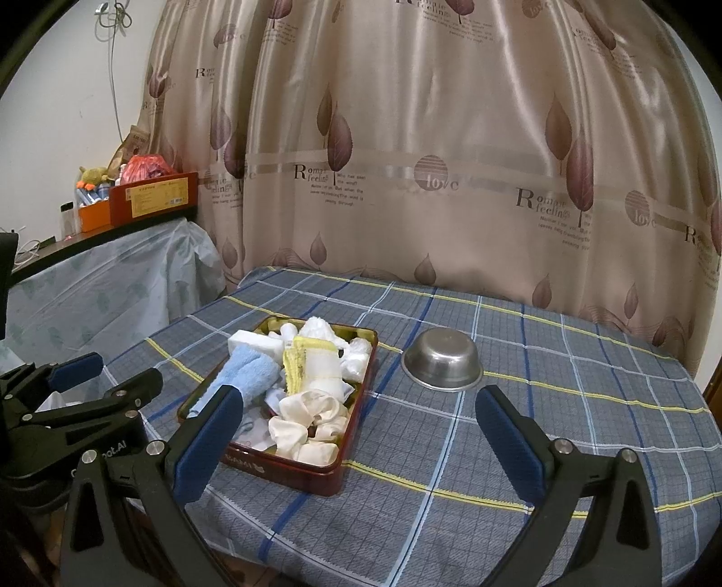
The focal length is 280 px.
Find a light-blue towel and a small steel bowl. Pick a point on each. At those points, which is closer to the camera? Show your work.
Light-blue towel: pixel (252, 371), depth ≈ 27.0 cm
Small steel bowl: pixel (442, 359), depth ≈ 35.7 cm
Comparison: 27.0 < 35.7
Closer: light-blue towel
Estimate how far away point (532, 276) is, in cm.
52.9
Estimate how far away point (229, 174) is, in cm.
62.2
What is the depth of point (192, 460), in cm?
6.3
